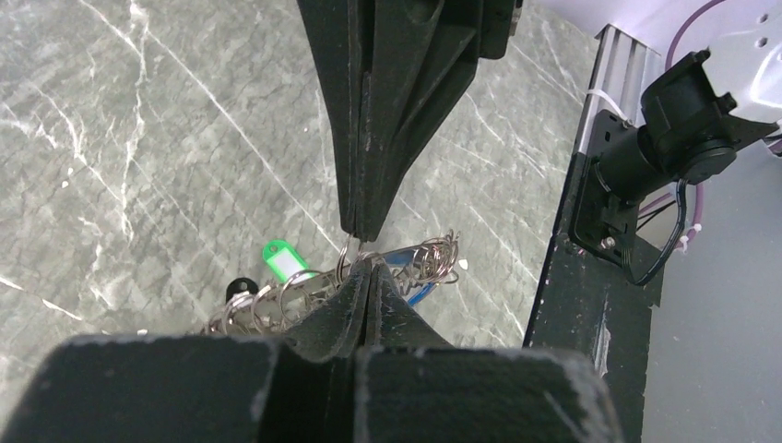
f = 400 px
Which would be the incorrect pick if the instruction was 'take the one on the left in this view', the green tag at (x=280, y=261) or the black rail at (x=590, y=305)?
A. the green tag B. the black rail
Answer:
B
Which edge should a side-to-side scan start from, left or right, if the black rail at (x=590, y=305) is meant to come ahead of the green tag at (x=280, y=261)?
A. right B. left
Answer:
A
